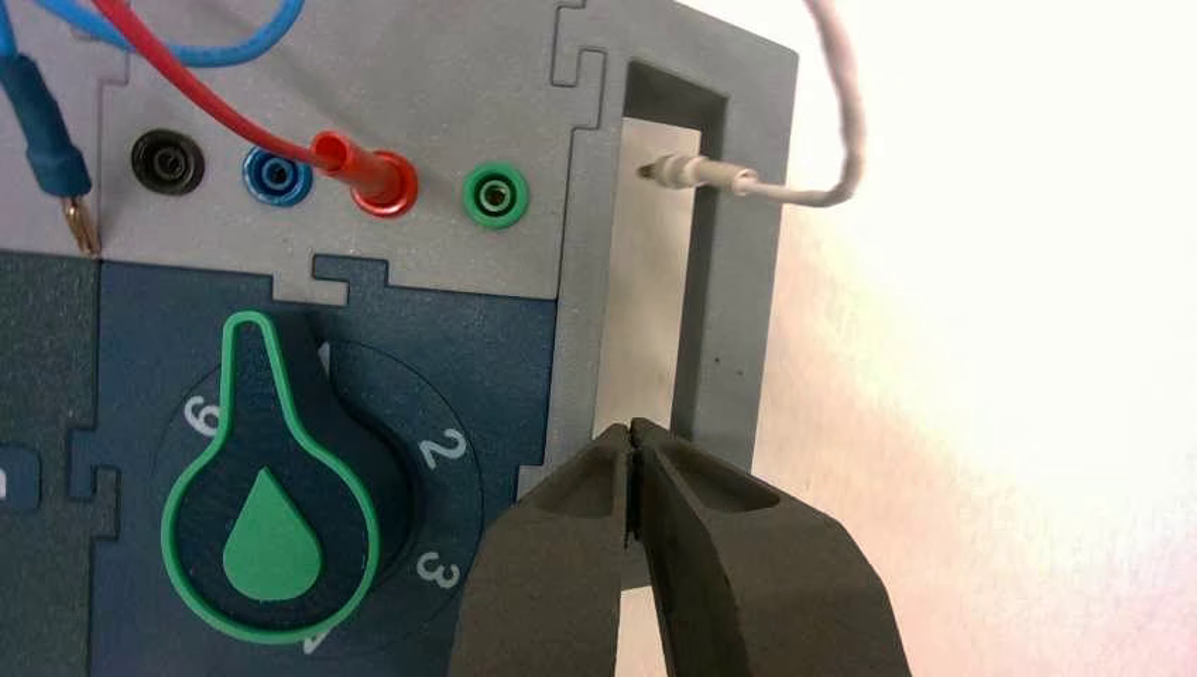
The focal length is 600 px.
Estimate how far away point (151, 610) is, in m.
0.124
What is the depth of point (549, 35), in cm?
12.0
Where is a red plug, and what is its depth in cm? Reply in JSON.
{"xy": [370, 175], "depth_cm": 10.9}
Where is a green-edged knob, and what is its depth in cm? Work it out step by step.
Pixel: (273, 542)
Opposite edges: (247, 639), (330, 388)
Apparent span = sqrt((330 - 247)^2 + (639 - 388)^2) = 264 px
Actual span ≈ 4.7 cm
Depth = focal length * actual span / apparent span = 600 * 4.7 / 264 = 10.7 cm
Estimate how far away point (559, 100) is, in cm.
12.2
